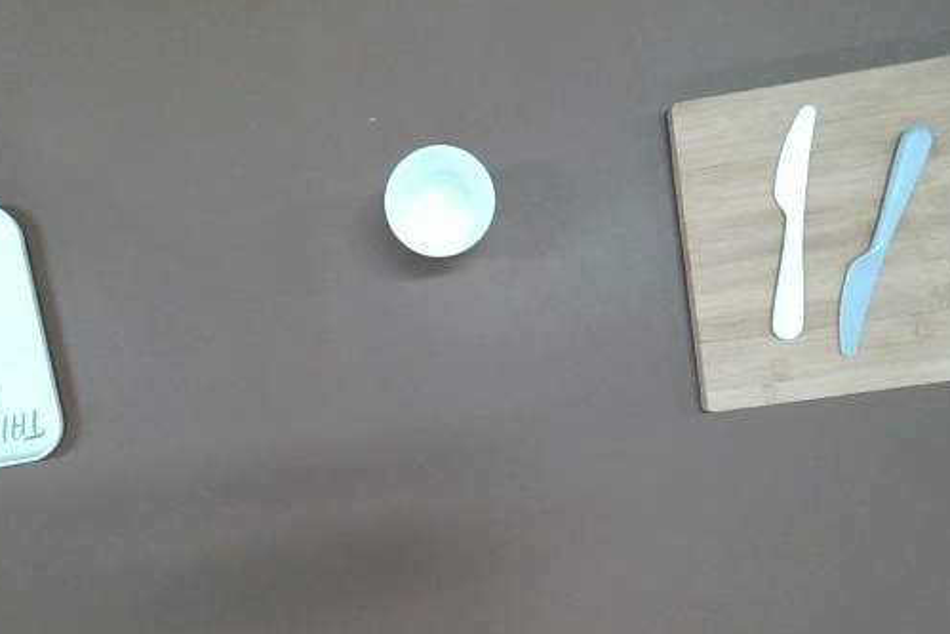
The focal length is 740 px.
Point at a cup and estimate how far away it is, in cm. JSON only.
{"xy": [438, 202], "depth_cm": 55.1}
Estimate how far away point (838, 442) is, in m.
0.580
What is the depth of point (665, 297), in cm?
58.3
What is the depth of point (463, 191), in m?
0.537
